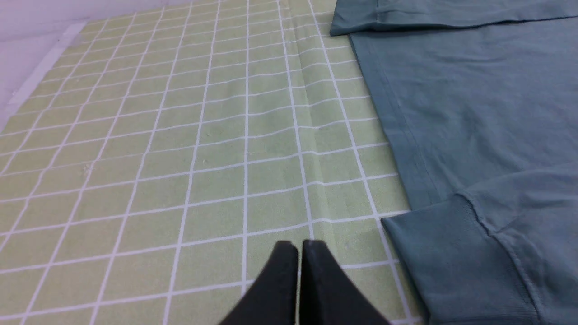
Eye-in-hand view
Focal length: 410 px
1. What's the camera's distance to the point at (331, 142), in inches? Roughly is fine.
Roughly 14 inches.
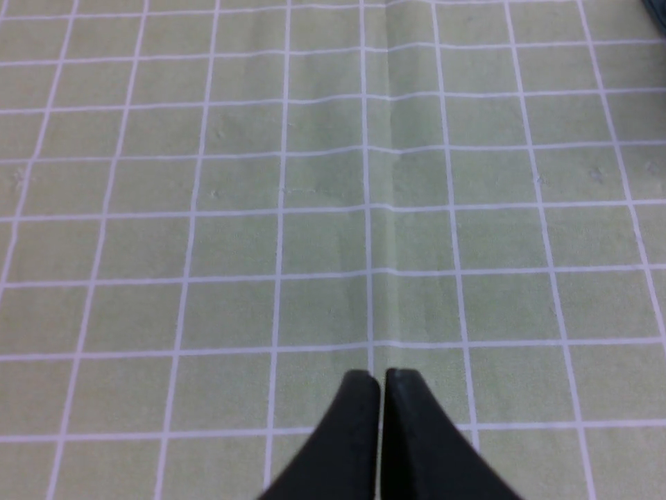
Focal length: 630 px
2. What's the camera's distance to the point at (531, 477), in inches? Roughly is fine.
Roughly 11 inches.
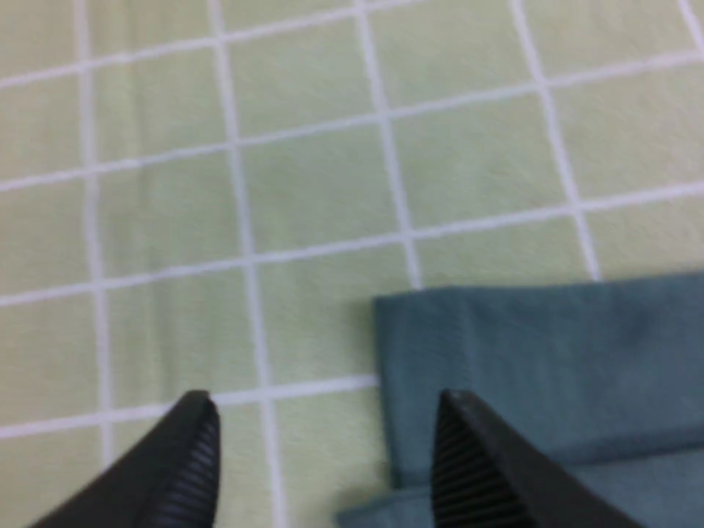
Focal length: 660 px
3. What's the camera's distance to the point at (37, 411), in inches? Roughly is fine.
Roughly 7 inches.
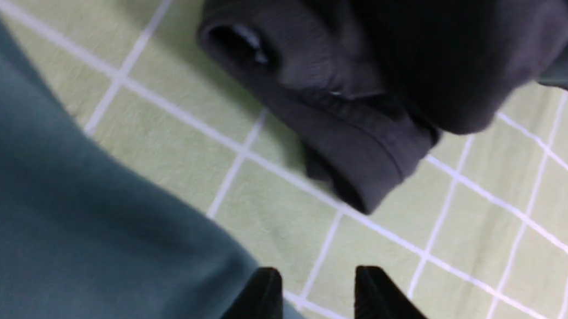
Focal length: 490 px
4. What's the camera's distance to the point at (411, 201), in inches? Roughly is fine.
Roughly 9 inches.
